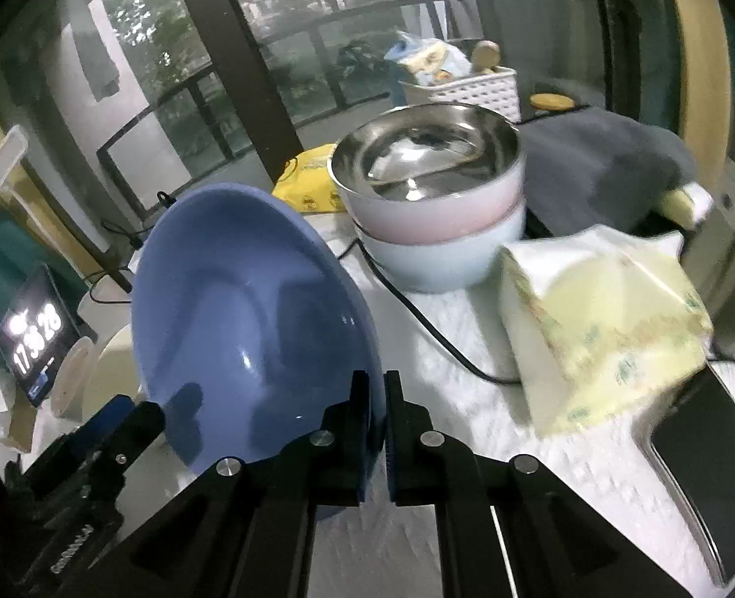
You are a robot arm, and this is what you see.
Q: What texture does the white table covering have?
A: It has a raised, quilted-looking texture.
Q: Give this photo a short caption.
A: Gripper holding a blue bowl
Q: depth of the blue bowl-plate seen at (250, 321)
Use centimeters. Answer in a sentence.
A: Seen from the camera, the blue bowl-plate seen at (250, 321) lies at a depth of 17.6 centimeters.
Q: Let me check the distance from the light blue bowl seen at (441, 257) to the blue bowl-plate seen at (250, 321). Use centimeters. Answer in a sentence.
A: From the light blue bowl seen at (441, 257) to the blue bowl-plate seen at (250, 321) it is 11.9 centimeters.
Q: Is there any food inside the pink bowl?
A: No, the pink bowl has no food in it.
